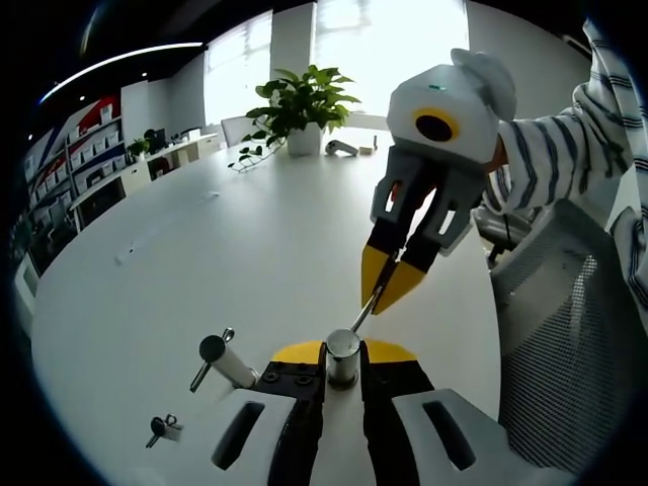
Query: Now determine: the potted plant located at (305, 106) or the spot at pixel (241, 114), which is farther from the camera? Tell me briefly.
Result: The spot at pixel (241, 114) is deeper.
